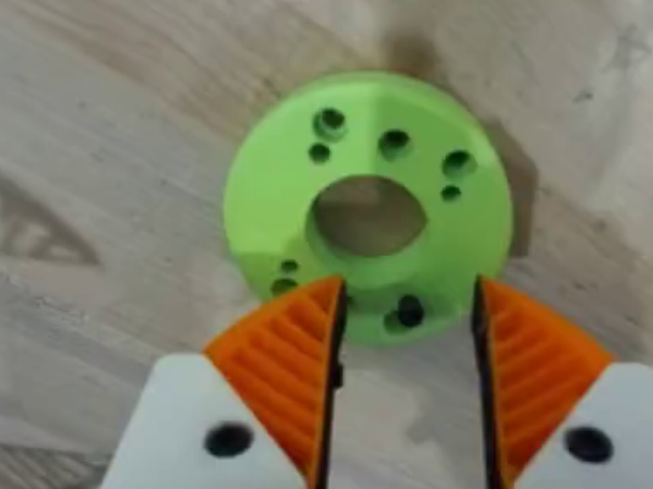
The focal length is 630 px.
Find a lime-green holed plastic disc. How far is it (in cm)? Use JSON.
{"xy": [365, 124], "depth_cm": 19.3}
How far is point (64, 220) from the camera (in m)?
0.214
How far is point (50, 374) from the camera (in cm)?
25.0
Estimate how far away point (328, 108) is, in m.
0.193
